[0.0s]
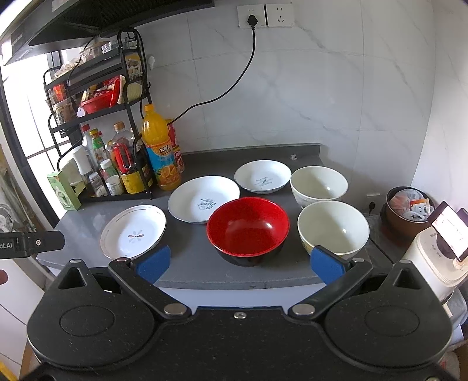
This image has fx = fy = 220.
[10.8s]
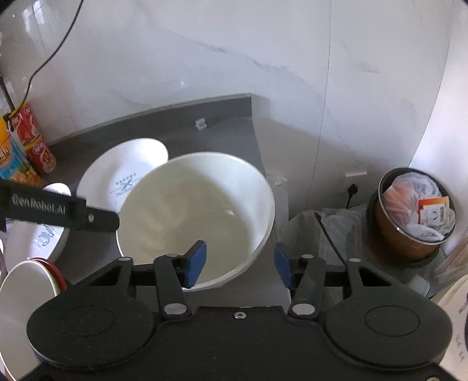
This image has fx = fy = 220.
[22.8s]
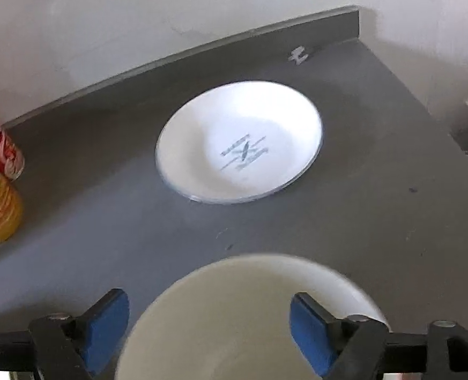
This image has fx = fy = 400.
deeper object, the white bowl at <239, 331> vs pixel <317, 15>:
Pixel <317, 15>
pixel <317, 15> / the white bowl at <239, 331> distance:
0.433 meters
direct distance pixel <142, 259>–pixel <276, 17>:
0.361 meters
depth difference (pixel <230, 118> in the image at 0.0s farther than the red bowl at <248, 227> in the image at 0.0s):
0.231 meters
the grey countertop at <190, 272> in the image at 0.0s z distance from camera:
0.449 meters
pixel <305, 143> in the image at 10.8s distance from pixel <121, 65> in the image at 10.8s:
0.455 meters
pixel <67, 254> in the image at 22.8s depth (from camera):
0.400 meters
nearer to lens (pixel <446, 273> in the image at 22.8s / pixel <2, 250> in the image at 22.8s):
Pixel <446, 273> in the image at 22.8s
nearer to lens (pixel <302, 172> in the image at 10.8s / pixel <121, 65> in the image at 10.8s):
Pixel <121, 65> in the image at 10.8s
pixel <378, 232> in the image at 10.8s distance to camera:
0.439 meters
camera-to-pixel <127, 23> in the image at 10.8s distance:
0.259 meters
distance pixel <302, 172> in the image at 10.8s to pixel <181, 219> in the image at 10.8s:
0.425 meters
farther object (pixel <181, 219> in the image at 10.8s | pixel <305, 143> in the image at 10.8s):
Pixel <305, 143> in the image at 10.8s
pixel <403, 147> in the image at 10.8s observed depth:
0.537 meters
